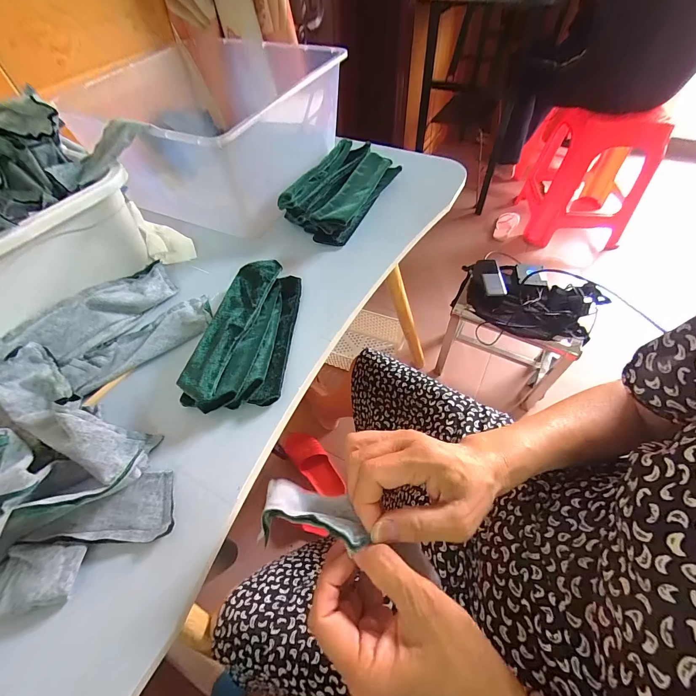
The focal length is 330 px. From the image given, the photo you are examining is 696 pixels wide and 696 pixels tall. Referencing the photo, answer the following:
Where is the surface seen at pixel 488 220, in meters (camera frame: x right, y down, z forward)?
(0.692, -0.629, 1.647)

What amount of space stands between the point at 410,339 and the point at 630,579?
757mm

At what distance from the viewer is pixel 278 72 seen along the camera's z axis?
579 mm

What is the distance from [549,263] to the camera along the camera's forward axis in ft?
4.67

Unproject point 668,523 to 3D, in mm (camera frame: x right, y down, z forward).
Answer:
(179, 98, 186)

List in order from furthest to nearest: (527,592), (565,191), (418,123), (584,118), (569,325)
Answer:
1. (418,123)
2. (565,191)
3. (584,118)
4. (569,325)
5. (527,592)

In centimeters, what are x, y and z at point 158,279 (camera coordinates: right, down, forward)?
(-23.2, -8.4, 40.7)

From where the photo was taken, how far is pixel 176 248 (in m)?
0.45

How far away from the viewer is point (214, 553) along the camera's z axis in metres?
0.25

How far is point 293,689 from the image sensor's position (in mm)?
386

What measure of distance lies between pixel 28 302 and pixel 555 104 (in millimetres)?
1778

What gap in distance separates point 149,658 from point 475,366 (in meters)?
1.05

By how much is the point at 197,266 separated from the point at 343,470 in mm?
697

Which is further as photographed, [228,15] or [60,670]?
[228,15]

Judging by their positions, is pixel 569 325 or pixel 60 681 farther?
pixel 569 325

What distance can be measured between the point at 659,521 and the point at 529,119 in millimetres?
1606

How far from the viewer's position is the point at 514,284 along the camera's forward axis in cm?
92.9

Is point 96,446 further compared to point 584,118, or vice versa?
point 584,118

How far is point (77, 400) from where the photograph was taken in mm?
291

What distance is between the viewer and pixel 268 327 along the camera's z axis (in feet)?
1.18

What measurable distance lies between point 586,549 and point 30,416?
47.3cm

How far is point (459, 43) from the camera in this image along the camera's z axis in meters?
1.27

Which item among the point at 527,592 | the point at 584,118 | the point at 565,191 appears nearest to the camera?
the point at 527,592
